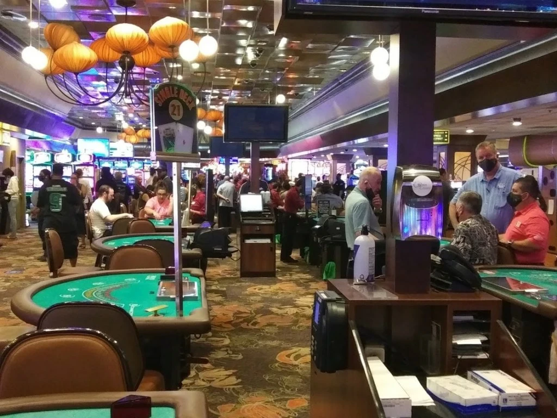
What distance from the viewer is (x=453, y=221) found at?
558cm

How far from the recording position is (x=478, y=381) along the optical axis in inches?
82.7

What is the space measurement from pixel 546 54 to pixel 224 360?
4.49m

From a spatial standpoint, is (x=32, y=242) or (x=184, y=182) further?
(x=184, y=182)

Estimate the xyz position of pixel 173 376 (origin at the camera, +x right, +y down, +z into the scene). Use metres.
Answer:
(-0.56, 0.89, 2.91)

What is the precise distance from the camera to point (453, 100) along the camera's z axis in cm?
795

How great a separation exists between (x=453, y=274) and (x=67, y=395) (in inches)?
66.7

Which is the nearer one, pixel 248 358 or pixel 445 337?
pixel 445 337

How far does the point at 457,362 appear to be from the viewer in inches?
91.6

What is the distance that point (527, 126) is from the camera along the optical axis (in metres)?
12.0

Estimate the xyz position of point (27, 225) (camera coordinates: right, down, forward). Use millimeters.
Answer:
(-7356, 470, 16109)

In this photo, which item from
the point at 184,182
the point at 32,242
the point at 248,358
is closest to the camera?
the point at 248,358

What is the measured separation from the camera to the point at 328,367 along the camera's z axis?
7.62 ft

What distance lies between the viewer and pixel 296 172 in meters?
25.2

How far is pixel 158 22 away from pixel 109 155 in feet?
52.8

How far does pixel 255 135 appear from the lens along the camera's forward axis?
901 cm

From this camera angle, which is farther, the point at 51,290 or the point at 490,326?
the point at 51,290

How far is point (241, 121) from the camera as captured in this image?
351 inches

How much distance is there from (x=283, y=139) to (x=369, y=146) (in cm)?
924

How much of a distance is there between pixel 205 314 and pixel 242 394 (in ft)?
4.36

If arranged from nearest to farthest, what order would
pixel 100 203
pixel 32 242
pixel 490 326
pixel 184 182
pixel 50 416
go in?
pixel 50 416
pixel 490 326
pixel 100 203
pixel 32 242
pixel 184 182

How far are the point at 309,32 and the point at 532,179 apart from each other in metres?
2.79

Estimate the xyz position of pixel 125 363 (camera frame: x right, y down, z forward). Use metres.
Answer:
(-0.54, 0.55, 1.95)
